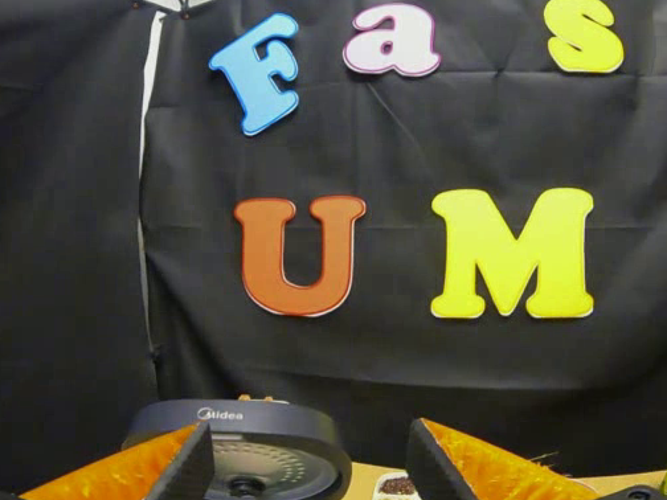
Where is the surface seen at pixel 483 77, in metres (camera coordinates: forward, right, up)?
(0.784, 0.318, 0.413)

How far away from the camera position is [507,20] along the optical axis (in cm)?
75.8

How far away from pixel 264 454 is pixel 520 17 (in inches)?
40.41

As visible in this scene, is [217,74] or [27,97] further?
[217,74]

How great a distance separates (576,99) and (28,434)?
4.780 feet

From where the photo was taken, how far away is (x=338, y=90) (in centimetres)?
89.4

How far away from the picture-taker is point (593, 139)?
28.02 inches

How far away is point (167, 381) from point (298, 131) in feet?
2.650

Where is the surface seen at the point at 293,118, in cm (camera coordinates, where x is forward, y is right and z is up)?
(93.8, -9.4, 34.9)

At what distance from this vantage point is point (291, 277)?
92.8cm

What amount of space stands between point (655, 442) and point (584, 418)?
213mm

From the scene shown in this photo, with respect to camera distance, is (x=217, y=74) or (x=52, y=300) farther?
(x=217, y=74)

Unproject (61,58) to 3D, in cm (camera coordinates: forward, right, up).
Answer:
(78.2, -67.0, 53.7)

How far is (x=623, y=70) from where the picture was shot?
0.675 m

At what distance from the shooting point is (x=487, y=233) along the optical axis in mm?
792

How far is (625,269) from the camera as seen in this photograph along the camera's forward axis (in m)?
0.693

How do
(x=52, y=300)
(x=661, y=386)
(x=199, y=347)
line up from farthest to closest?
(x=199, y=347), (x=52, y=300), (x=661, y=386)

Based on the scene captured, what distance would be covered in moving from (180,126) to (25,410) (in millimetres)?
898

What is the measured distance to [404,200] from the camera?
0.850 metres

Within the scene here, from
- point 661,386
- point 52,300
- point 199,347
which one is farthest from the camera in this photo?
point 199,347

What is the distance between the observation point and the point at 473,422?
0.780 meters

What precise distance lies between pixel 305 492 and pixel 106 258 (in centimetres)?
80.7
